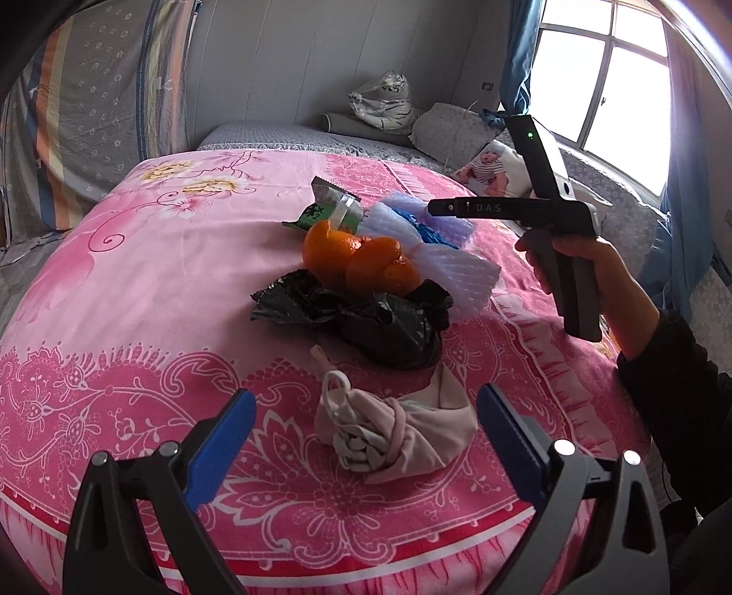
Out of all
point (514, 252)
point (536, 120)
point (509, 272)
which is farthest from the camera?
point (514, 252)

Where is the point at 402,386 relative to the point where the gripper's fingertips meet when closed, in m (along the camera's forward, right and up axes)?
(0.035, 0.022, -0.011)

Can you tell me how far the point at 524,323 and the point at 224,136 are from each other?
5.086ft

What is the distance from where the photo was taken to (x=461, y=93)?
188.1cm

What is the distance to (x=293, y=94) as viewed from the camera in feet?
5.306

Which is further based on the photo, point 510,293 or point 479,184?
point 479,184

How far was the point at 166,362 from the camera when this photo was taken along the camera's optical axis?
132mm

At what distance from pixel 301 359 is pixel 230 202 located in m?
0.240

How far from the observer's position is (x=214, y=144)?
0.986m

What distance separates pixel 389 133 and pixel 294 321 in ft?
7.113

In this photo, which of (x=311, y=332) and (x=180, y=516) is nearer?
(x=180, y=516)

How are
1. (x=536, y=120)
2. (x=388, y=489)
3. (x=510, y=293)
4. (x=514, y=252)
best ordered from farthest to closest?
(x=514, y=252), (x=510, y=293), (x=536, y=120), (x=388, y=489)

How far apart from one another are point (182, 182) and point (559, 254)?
48.6 cm

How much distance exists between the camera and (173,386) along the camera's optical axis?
12.5cm

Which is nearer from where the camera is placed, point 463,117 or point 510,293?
point 510,293

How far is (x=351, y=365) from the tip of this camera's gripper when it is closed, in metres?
0.040

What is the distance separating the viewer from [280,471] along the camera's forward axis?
111 mm

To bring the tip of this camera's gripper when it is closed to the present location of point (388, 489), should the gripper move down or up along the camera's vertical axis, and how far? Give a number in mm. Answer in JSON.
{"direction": "down", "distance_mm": 51}

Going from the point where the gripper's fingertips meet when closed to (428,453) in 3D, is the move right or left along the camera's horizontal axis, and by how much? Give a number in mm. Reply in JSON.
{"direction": "right", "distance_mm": 28}

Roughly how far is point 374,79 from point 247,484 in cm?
228.3

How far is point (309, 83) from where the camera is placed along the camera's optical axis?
1596 mm

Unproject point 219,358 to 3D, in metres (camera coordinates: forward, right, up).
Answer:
(0.148, -0.086, -0.027)

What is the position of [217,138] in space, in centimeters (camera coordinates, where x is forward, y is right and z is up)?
(107.4, -75.2, 87.0)

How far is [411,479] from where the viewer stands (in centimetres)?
12.2

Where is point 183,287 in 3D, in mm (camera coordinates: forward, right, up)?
(183, -141, 19)

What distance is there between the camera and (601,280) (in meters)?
0.183

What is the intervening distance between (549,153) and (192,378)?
0.311m
